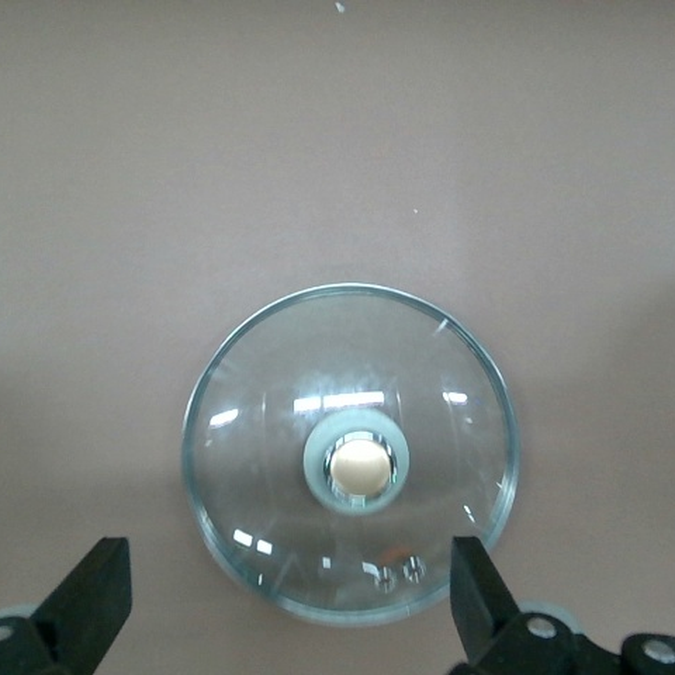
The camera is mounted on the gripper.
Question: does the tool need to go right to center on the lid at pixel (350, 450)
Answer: Yes.

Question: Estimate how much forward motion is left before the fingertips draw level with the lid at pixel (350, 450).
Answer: Approx. 6.8 in.

